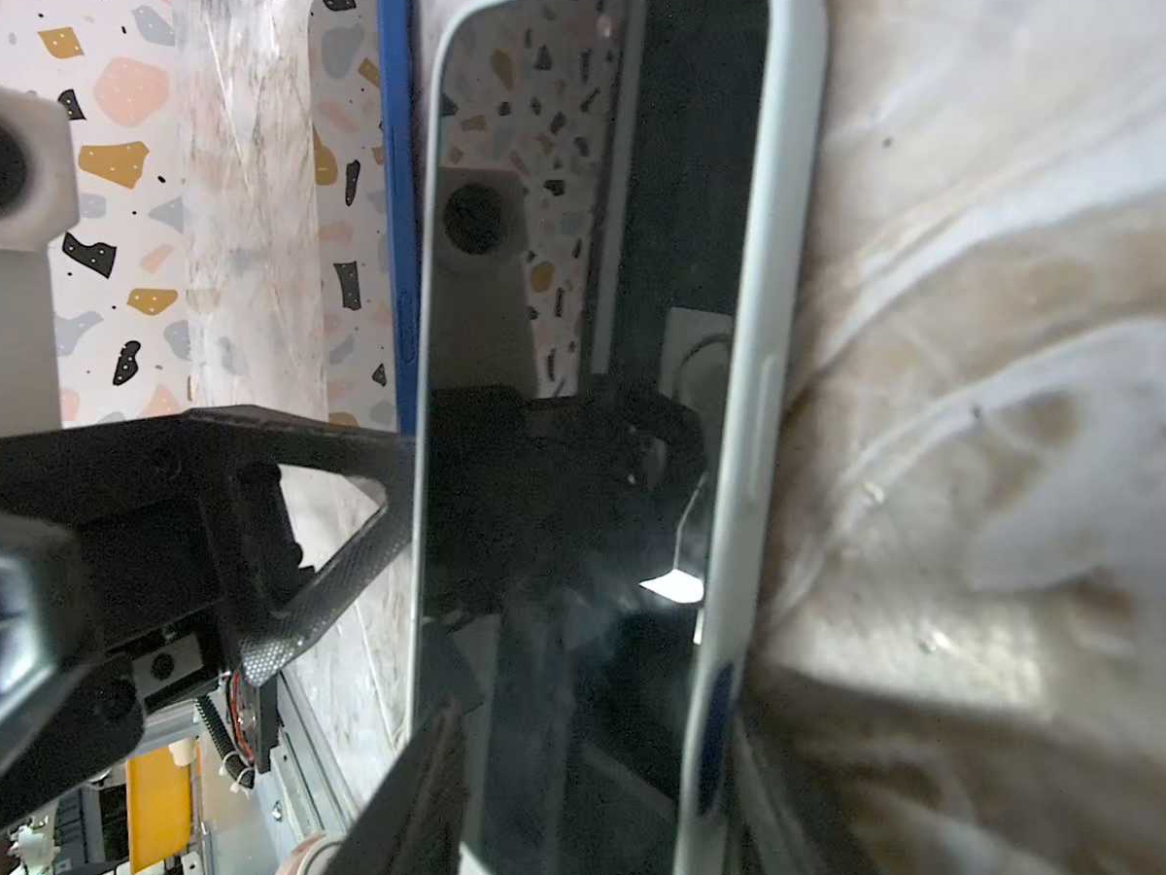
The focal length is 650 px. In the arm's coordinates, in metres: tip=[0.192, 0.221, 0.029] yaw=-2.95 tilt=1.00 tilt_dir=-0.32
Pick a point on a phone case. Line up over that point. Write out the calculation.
Phone case: at (360, 96)
Spot straight below the gripper: (612, 730)
Gap right in the picture ≈ -0.113 m
Gap up in the picture ≈ 0.115 m
Picture right, in the arm's axes = (cos(yaw), sin(yaw)) = (cos(-2.95), sin(-2.95)) = (-0.982, -0.190)
Picture up, in the arm's axes = (-sin(yaw), cos(yaw)) = (0.190, -0.982)
Move = gap right * picture right + gap up * picture up = -0.113 * (-0.982, -0.190) + 0.115 * (0.190, -0.982) = (0.133, -0.091) m
Goal = tip + move = (0.192, 0.221) + (0.133, -0.091) = (0.325, 0.130) m
Length of the move = sqrt(0.133^2 + (-0.091)^2) = 0.161 m
Lined up to begin with (within 0.02 m)? 0.161 >= 0.02, so no
